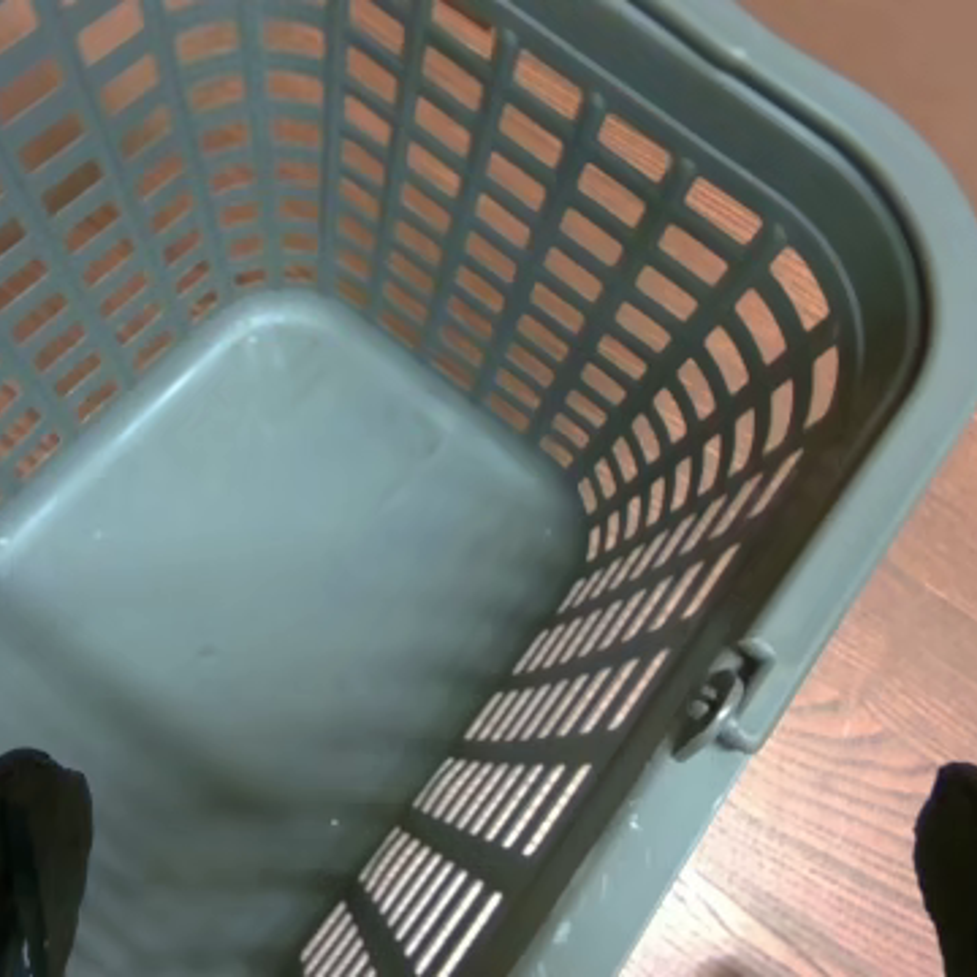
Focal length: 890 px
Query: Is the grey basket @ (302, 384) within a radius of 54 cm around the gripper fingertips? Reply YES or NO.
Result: YES
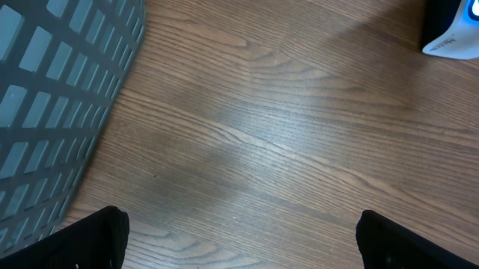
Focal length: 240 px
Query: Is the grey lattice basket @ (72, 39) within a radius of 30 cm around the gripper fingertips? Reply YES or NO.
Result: YES
